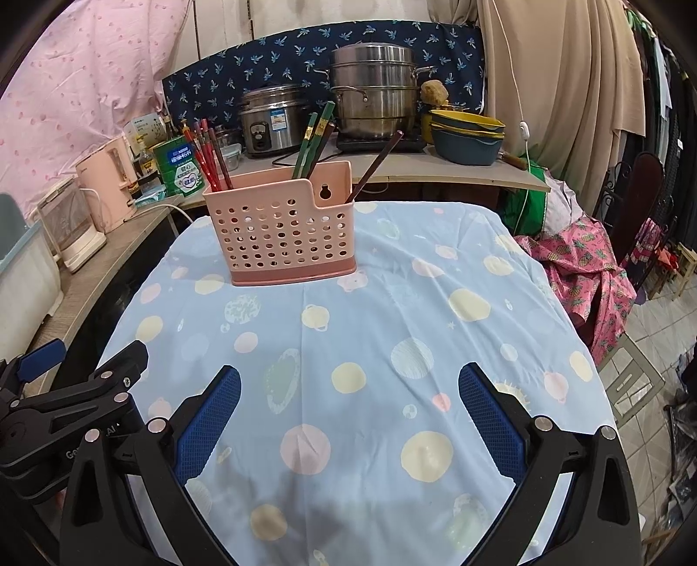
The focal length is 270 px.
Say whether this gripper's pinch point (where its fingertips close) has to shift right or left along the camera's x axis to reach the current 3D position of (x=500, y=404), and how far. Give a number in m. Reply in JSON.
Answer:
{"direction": "right", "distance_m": 0.046}

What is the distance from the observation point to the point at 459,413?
0.218 metres

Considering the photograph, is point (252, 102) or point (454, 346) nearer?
point (454, 346)

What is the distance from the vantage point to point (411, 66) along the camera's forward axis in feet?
1.892

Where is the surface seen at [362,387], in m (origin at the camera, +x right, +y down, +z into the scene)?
(0.011, 0.091, 0.250)

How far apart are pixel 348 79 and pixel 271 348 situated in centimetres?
75.8

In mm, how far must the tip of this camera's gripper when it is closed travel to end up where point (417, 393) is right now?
138

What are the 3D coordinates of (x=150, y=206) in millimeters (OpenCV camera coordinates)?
(-568, -246, 587)

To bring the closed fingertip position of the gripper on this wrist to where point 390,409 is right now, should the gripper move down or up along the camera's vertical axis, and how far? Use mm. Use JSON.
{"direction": "down", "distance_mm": 71}

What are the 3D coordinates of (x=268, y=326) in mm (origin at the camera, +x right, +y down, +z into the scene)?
(-96, 40, 309)

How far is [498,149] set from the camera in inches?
24.80

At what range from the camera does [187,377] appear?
0.846 ft

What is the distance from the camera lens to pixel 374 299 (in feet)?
1.091

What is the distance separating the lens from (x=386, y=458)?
0.647ft

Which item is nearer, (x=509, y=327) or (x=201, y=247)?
(x=509, y=327)

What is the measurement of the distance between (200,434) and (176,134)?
126.4 centimetres

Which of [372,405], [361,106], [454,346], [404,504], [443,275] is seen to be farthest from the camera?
[361,106]

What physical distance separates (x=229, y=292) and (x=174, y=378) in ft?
0.476

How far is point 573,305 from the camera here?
54.6cm

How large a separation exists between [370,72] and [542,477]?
85.2 centimetres

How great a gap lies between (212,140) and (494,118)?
1.052m

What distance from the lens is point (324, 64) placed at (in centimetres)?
79.2

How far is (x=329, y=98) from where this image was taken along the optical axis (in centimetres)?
92.8

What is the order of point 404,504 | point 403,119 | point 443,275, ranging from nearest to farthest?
point 404,504 → point 443,275 → point 403,119

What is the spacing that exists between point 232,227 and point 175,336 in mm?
163

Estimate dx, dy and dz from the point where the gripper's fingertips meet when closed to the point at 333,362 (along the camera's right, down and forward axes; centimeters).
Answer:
(-1.8, 3.5, 14.2)
